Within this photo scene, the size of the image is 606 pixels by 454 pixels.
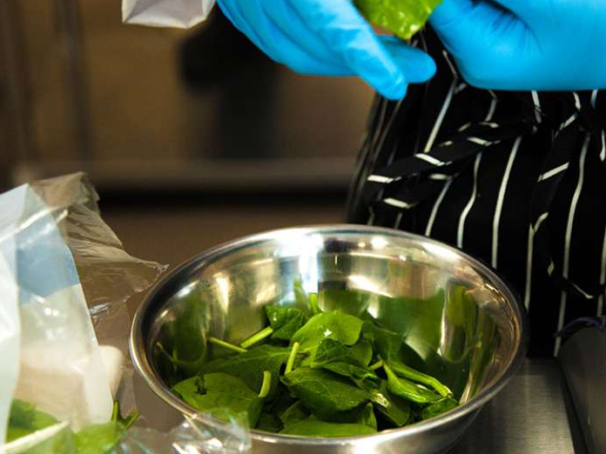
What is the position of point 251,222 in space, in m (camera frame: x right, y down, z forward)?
(-0.11, -0.01, 2.23)

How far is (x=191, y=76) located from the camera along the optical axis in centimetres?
231

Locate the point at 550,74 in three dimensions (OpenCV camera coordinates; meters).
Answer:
(0.19, -0.12, 0.81)

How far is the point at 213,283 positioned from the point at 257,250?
4 cm

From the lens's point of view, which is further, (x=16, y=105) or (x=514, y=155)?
(x=16, y=105)

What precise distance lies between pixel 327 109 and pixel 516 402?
5.06 ft

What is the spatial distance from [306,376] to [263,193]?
1644 millimetres

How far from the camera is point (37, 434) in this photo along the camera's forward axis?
58cm

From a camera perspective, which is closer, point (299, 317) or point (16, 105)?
point (299, 317)

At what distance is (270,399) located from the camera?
72 cm

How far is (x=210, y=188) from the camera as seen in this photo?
227 centimetres

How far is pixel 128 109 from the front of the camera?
227 centimetres

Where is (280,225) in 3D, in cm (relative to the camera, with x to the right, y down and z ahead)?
(-4, 0, 219)

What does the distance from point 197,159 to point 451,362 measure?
1483 millimetres

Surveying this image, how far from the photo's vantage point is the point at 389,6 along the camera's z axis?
691 mm

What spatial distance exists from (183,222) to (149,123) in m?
0.21

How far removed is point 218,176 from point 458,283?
1476 millimetres

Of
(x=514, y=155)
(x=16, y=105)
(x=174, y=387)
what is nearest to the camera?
(x=174, y=387)

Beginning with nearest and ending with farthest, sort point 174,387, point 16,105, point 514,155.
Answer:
point 174,387, point 514,155, point 16,105

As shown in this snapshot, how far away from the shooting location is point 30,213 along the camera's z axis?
1.94 ft

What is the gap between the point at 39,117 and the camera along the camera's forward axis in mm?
2288

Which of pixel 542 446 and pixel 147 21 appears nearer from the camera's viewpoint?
pixel 542 446

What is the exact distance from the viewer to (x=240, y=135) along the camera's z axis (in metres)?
2.24
